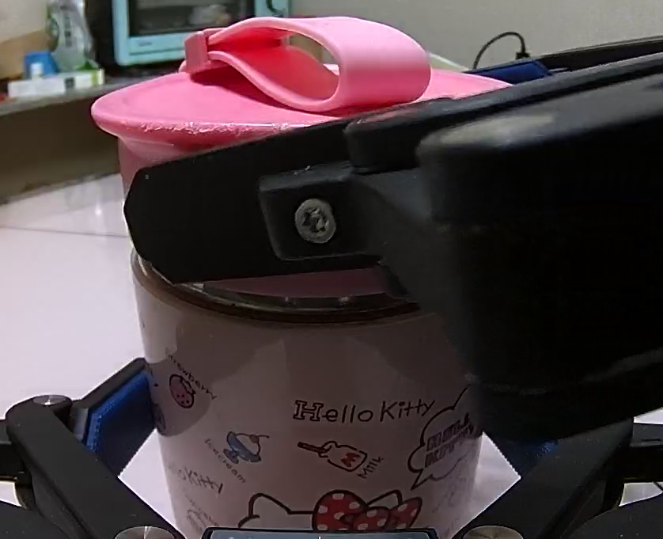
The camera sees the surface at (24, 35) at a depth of 109.1cm.
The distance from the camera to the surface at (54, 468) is 7.6cm.
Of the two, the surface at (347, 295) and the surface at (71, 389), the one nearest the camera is the surface at (347, 295).
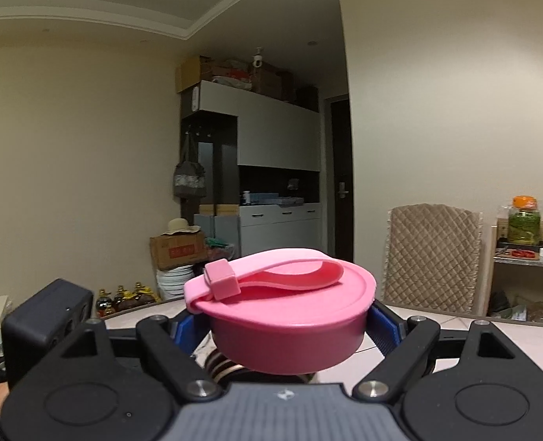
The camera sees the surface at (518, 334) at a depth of 35.1cm.
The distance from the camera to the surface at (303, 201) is 316.2cm.
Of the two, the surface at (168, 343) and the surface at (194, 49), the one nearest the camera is the surface at (168, 343).
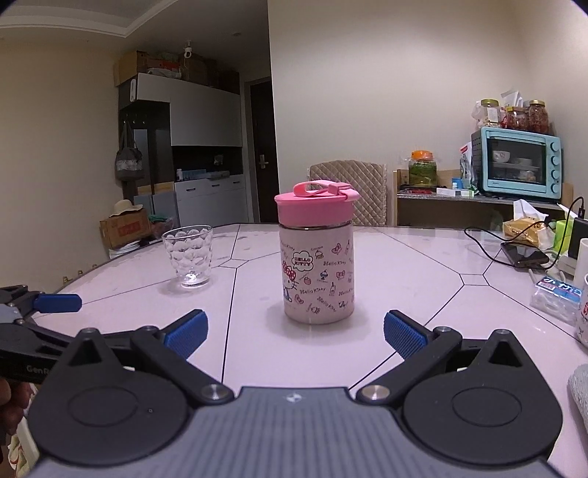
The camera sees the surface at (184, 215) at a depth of 247.9cm.
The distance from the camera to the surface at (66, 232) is 163.9cm.
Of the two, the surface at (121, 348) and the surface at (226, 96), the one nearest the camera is the surface at (121, 348).
